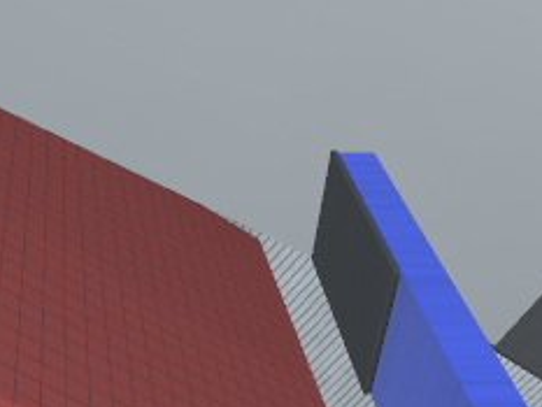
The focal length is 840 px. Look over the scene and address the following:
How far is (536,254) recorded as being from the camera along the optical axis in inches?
15.11

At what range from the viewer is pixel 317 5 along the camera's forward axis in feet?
1.003

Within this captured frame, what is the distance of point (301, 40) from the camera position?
0.311m

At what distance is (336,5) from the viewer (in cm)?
30.7

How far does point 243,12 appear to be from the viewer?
0.986ft

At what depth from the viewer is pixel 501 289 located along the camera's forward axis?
39.0cm

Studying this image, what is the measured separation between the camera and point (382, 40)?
1.045 ft
